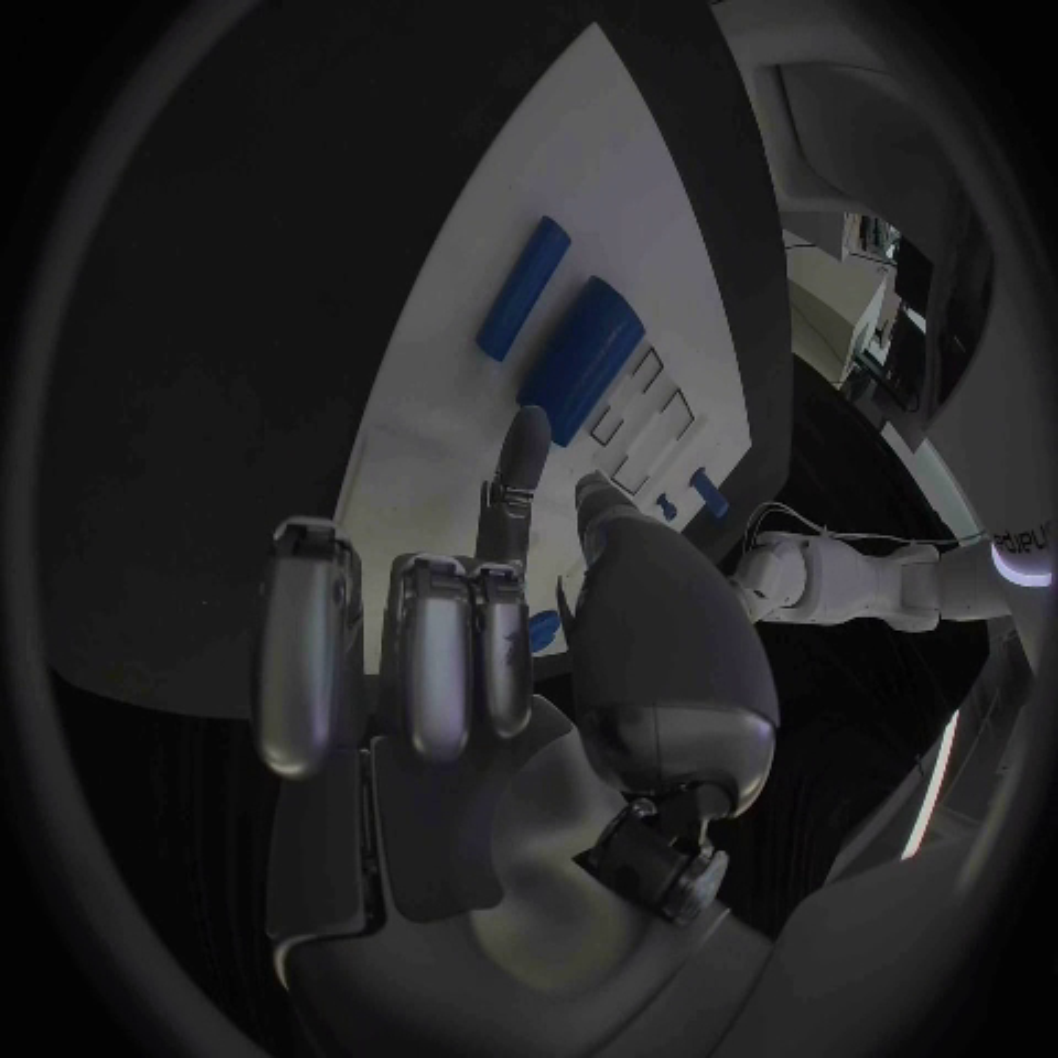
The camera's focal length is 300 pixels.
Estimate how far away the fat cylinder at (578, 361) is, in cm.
12.4
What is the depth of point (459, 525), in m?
0.18
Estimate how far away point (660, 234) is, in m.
0.11
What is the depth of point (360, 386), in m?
0.11
